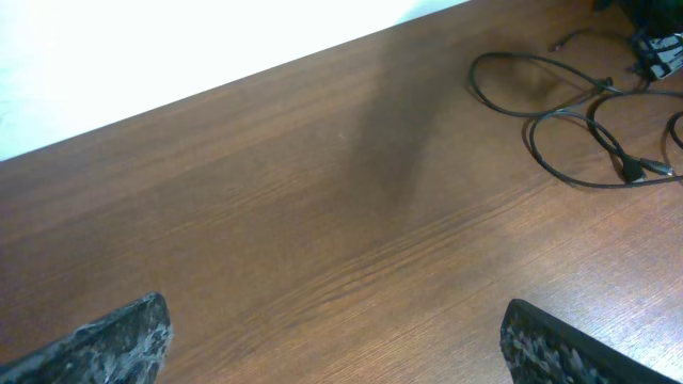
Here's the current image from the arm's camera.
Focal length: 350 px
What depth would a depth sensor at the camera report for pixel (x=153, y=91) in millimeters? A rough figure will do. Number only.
553

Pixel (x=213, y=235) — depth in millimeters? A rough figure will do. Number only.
464

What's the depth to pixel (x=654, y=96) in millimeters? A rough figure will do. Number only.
595

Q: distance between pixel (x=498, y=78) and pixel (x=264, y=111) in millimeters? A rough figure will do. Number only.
417

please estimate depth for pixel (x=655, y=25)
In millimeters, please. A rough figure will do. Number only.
411

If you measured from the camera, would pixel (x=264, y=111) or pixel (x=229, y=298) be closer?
pixel (x=229, y=298)

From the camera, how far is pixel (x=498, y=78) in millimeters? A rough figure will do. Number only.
616

